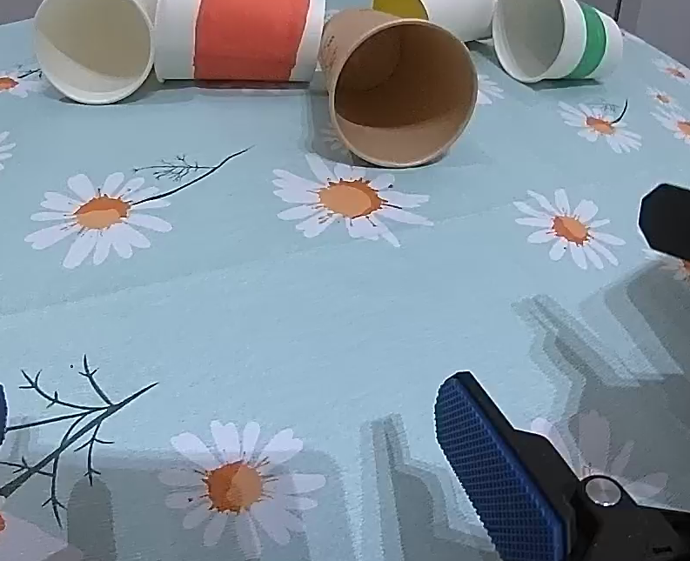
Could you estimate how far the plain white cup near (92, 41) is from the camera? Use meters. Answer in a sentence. Measured from the camera, the plain white cup near (92, 41) is 0.248 m away.
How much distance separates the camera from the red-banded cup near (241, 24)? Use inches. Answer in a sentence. The distance between the lens and the red-banded cup near (241, 24) is 10.1 in.
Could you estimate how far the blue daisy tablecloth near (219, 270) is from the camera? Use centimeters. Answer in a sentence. The camera is separated from the blue daisy tablecloth near (219, 270) by 18.7 cm.
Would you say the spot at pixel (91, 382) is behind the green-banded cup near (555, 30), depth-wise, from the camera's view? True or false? false
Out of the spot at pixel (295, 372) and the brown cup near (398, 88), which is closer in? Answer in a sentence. Of the spot at pixel (295, 372) and the brown cup near (398, 88), nearest the camera position is the spot at pixel (295, 372).
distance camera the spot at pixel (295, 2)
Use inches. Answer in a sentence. The camera is separated from the spot at pixel (295, 2) by 10.4 in.
